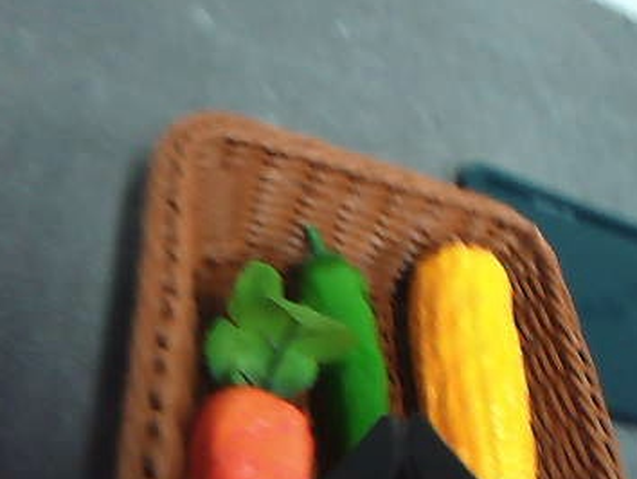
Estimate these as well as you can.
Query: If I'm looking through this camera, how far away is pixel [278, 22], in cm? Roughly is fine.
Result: 52
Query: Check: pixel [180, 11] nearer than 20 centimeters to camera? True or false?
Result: false
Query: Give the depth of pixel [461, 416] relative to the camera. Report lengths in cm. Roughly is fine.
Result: 32
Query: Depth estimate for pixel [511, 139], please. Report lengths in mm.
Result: 568
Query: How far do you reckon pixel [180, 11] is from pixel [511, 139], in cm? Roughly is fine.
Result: 24
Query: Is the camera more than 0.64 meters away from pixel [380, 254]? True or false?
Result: false
